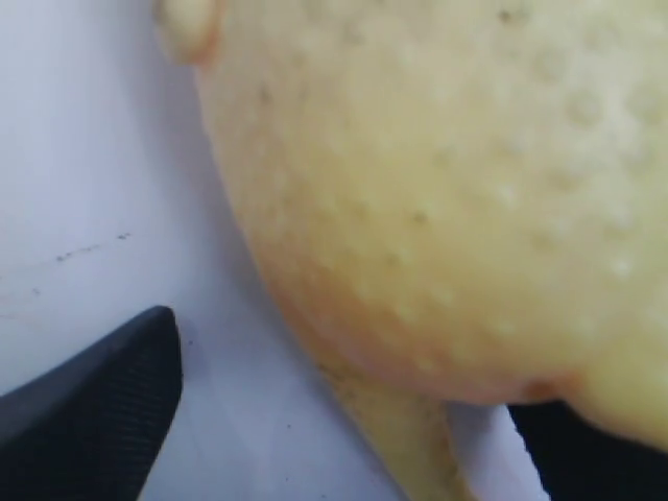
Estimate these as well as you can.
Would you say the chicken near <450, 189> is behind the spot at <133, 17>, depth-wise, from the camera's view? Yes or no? no
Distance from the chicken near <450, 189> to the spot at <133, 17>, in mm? 84
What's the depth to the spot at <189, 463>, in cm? 12.2
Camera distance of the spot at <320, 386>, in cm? 12.1
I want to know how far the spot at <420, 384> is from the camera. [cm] 7.3
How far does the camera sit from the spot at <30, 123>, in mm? 110
